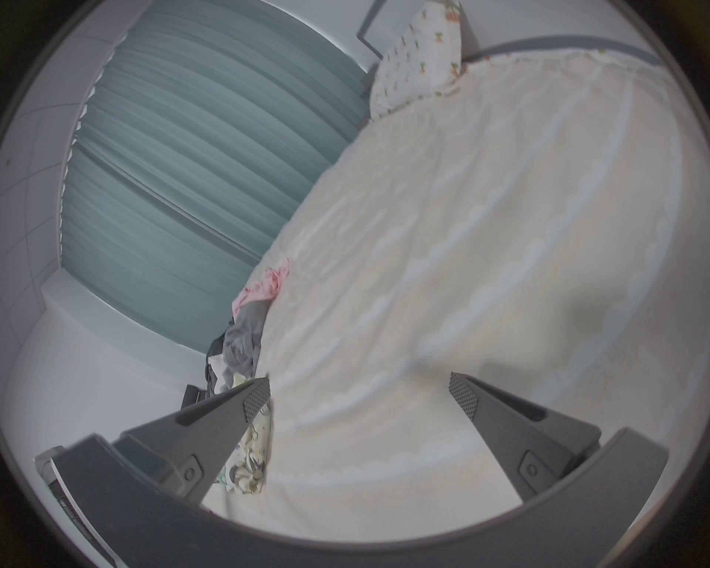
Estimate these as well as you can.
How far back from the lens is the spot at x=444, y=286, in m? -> Around 0.160 m.
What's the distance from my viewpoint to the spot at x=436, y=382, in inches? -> Around 4.9 in.
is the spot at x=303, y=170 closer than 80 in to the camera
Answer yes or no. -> Yes.
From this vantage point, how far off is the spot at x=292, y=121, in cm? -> Around 105.6 cm.
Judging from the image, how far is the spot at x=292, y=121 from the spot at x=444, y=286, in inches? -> Around 60.8 in.
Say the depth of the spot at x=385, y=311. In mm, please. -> Around 195 mm.
